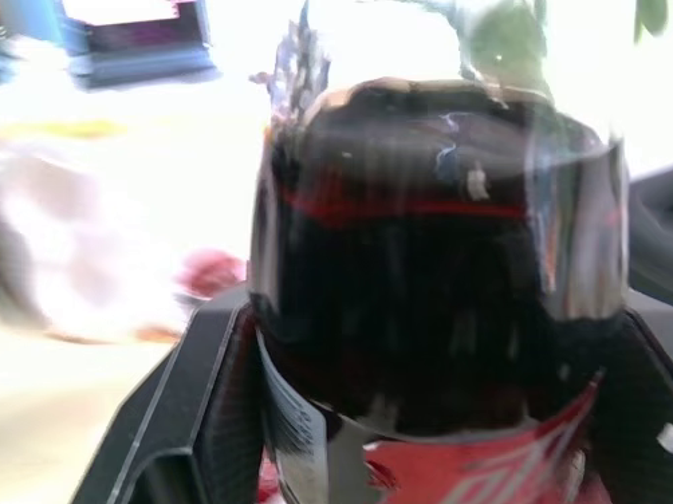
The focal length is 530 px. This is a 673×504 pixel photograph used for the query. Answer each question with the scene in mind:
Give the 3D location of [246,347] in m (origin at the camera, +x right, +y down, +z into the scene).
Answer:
(-0.012, 0.013, 0.071)

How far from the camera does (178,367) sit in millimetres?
65

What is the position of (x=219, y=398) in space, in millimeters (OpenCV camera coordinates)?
(-14, 17, 62)

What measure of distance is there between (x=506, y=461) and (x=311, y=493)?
26 mm

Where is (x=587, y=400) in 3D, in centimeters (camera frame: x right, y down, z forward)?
(3.2, 1.9, 6.6)

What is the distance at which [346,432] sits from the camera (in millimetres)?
60

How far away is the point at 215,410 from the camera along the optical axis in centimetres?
6.0

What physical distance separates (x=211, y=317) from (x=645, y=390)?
0.188 ft

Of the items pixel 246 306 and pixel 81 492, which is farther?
pixel 246 306

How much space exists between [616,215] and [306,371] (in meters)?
0.04

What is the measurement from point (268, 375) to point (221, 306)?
0.045ft

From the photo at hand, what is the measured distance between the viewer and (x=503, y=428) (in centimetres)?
5.8

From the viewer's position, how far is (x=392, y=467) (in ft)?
0.20

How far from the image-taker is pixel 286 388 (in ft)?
0.21

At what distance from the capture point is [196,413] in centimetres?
5.9

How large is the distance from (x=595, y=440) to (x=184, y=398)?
5.7 cm

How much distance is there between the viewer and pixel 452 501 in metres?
0.06

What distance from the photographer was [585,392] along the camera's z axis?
0.211ft
